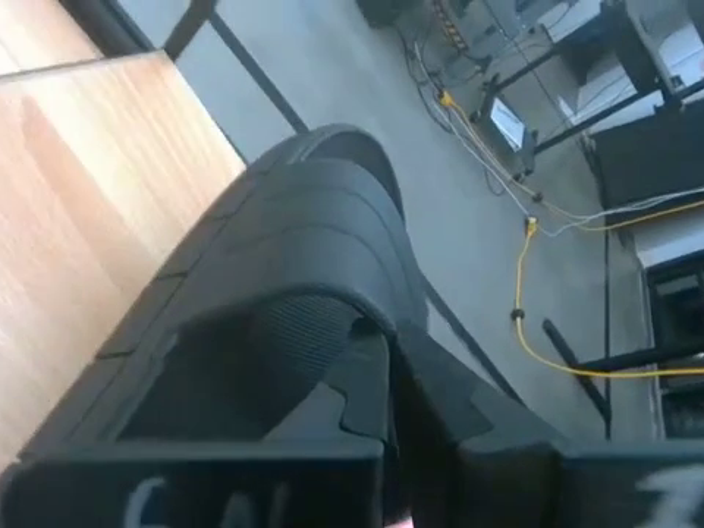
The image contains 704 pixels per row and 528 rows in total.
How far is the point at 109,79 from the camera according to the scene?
0.789 ft

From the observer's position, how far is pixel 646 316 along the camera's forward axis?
13.078 feet

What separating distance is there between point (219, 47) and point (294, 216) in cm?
166.6

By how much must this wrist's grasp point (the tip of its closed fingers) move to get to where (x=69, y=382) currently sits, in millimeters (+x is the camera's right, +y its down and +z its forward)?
(-118, 27, 71)

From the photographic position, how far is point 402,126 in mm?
2241

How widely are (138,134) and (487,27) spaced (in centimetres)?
281.3

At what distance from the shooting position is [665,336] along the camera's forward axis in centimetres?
380.3

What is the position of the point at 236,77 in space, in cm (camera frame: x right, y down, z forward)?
(-38.3, -62.3, 157.6)

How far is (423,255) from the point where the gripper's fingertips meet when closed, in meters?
1.894

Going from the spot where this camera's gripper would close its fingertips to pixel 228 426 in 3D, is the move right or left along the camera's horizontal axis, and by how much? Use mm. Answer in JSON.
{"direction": "left", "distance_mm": 38}

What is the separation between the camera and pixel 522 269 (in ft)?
8.593

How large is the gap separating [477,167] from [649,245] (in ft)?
7.840

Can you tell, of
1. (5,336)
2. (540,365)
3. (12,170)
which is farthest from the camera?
(540,365)

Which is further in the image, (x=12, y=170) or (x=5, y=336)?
(x=12, y=170)

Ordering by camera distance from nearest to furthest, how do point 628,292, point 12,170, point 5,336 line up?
point 5,336, point 12,170, point 628,292

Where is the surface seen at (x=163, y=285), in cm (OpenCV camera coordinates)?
(-4.6, 0.5, 11.6)

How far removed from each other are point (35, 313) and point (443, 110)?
8.755 feet

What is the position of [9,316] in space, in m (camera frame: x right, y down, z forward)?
(-0.127, 0.019, 0.174)

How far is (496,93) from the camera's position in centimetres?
295.9

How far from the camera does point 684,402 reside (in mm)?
3284

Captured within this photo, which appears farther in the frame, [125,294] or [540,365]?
[540,365]

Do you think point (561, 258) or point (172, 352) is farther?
point (561, 258)

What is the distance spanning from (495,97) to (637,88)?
0.761m

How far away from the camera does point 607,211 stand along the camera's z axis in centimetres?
386.6

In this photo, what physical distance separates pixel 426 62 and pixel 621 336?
233.2cm

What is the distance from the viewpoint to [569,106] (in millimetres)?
4067

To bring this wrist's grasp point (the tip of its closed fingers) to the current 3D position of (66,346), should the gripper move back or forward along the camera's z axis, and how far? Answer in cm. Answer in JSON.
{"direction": "forward", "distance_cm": 7.5}
